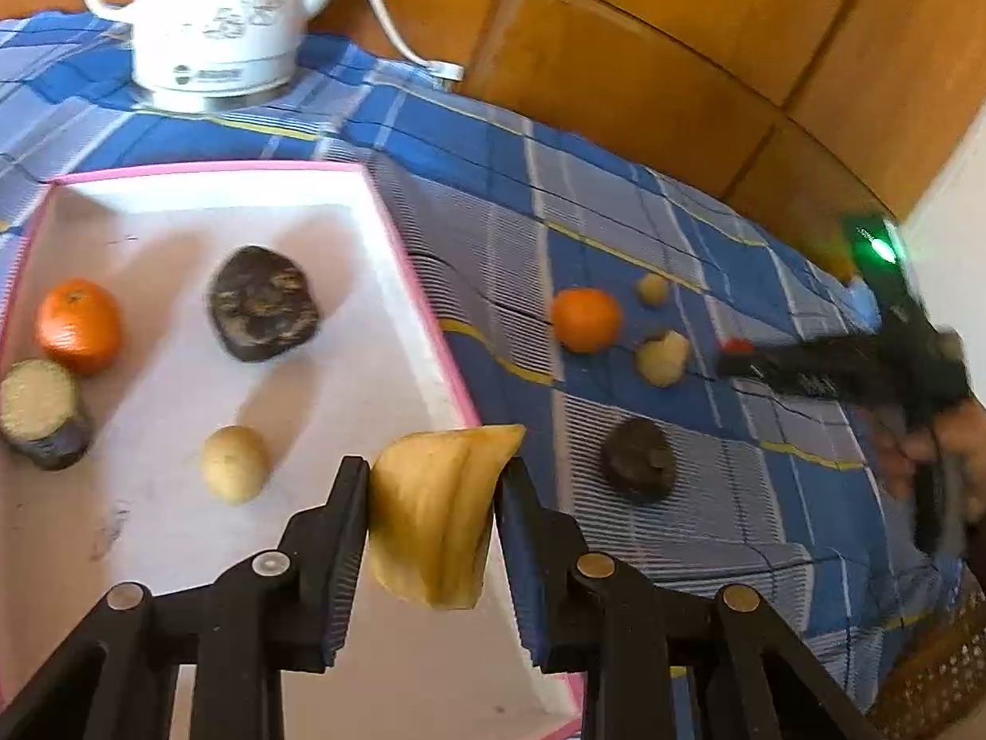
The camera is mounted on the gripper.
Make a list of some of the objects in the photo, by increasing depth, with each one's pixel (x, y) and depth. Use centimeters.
small beige potato: [236, 467]; 15.4 cm
dark brown mushroom: [261, 306]; 19.5 cm
dark brown mushroom: [637, 458]; 21.7 cm
small beige potato: [661, 361]; 27.6 cm
small beige potato: [653, 288]; 34.0 cm

